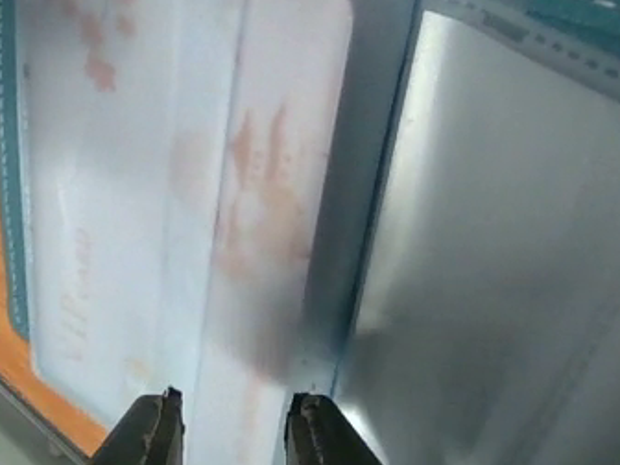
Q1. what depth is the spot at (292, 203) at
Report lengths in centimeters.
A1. 9.1 centimeters

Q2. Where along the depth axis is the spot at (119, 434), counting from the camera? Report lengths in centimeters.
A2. 8.0 centimeters

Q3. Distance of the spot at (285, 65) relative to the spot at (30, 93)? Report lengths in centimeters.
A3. 5.1 centimeters

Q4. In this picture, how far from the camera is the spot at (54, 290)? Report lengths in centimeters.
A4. 12.8 centimeters

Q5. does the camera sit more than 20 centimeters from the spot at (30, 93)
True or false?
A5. false

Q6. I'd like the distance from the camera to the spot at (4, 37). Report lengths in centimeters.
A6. 13.1 centimeters

